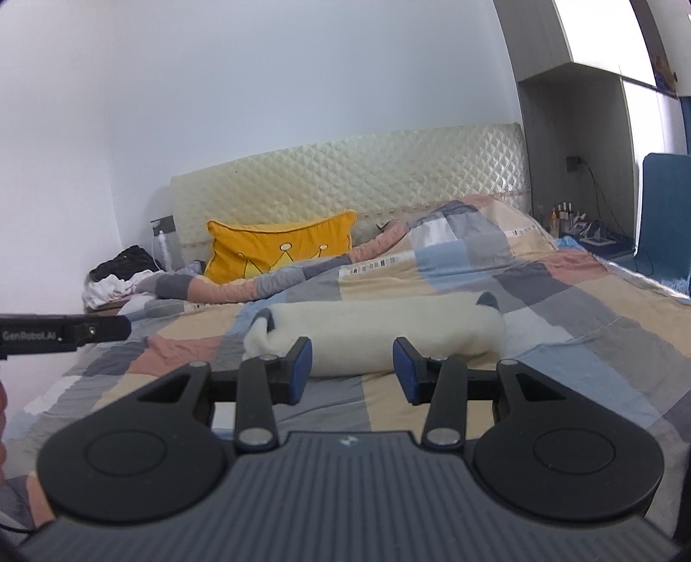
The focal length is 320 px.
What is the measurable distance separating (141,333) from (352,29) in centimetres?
164.1

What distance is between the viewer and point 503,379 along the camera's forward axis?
7.7cm

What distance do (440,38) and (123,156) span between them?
1.841 metres

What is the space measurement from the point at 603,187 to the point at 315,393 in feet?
5.673

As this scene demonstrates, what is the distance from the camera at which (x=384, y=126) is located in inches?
56.58

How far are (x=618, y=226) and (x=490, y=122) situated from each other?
2.893 feet

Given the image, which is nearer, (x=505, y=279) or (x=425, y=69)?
(x=505, y=279)

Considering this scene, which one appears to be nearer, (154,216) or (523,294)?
(523,294)

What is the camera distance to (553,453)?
1.75 inches

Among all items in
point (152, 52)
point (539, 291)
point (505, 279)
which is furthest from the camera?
point (152, 52)

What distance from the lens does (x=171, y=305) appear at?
36.26 inches

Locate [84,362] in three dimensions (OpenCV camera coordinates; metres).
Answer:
(-0.724, 0.258, 0.608)

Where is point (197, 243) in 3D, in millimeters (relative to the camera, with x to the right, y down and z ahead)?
(-741, -118, 1398)

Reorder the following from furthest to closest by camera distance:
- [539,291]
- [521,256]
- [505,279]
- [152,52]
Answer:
[152,52]
[521,256]
[505,279]
[539,291]

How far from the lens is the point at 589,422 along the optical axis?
0.050 meters

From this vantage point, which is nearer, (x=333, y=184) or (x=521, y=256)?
(x=521, y=256)

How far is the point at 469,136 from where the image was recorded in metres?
1.366

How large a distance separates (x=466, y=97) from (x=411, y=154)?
1.607 feet

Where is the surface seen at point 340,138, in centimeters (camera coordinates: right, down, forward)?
(-5.0, -58.2, 135.9)

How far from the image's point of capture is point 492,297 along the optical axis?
54.5cm

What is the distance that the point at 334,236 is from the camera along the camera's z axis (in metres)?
1.258

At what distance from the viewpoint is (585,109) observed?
1204 millimetres

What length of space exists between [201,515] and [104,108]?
2095 millimetres
